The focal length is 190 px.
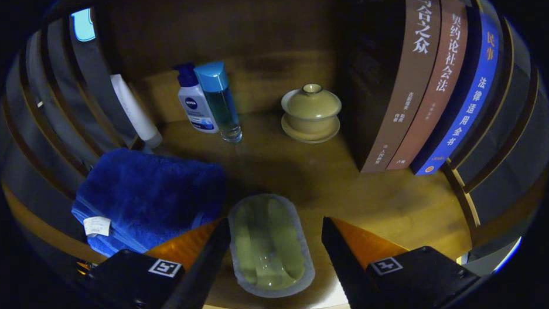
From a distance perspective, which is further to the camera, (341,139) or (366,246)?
(341,139)

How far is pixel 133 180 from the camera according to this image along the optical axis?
17.4 centimetres

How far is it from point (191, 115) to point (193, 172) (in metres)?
0.142

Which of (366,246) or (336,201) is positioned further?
(336,201)

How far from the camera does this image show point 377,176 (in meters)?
0.227

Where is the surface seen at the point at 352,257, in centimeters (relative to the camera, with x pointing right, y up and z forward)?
(4.1, -6.4, 8.3)

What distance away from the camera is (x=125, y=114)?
256 millimetres

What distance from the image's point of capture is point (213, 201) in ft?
0.671

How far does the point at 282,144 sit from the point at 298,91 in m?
0.092

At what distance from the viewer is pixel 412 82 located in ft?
0.397

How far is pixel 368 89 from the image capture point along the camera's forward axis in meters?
0.185

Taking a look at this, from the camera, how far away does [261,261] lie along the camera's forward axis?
149 millimetres

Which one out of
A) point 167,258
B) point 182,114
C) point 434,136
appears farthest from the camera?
point 182,114

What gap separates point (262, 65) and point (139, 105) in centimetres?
21.0

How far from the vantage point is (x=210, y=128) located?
0.300 m

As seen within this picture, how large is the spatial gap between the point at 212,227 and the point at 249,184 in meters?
0.116

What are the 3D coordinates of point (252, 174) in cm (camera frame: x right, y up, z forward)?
(-2.9, -3.0, 25.0)

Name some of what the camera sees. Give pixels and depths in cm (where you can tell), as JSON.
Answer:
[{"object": "wooden countertop", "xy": [384, 203], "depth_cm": 20.0}, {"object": "white tube", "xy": [135, 112], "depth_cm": 23.8}, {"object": "small white tag", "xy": [98, 226]}, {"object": "light blue cap", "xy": [213, 76], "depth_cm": 19.1}]
